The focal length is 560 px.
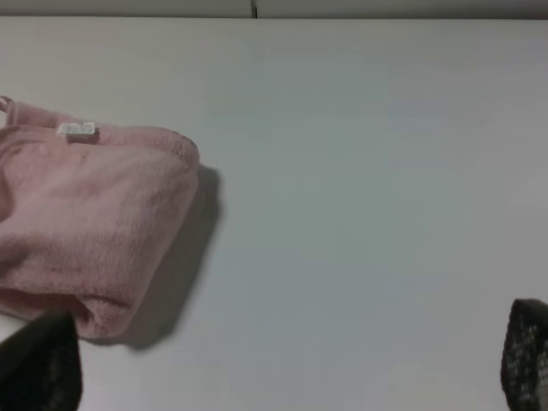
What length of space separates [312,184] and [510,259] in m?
0.175

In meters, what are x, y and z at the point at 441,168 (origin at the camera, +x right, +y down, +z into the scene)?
(0.154, -0.034, 0.514)

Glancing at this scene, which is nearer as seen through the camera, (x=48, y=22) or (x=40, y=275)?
(x=40, y=275)

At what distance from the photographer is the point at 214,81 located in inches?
24.16

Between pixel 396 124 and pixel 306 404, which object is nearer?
pixel 306 404

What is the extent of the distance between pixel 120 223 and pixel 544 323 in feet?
1.157

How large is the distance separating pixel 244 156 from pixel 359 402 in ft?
0.834

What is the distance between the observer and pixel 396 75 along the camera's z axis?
1.997 ft

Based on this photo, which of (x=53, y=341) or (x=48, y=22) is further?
(x=48, y=22)

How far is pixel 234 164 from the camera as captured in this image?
528 millimetres

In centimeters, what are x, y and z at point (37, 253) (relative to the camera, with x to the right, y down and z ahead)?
(-16.6, 3.3, 39.4)

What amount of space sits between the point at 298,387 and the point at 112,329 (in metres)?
0.140

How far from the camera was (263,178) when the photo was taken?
1.689ft

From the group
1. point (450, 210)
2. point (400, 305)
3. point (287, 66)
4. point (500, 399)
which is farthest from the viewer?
point (287, 66)

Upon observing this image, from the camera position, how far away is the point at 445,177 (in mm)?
507

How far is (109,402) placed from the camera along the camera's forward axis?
1.262ft

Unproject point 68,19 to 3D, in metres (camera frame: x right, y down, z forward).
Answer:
(-0.257, -0.232, 0.701)

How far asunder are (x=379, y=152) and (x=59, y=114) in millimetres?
298

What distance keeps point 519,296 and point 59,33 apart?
1.917ft

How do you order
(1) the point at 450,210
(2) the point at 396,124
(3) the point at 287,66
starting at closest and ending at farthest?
(1) the point at 450,210 → (2) the point at 396,124 → (3) the point at 287,66

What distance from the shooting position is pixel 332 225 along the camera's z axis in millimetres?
474

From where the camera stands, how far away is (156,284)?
0.445m

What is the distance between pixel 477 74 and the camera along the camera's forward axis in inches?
23.82
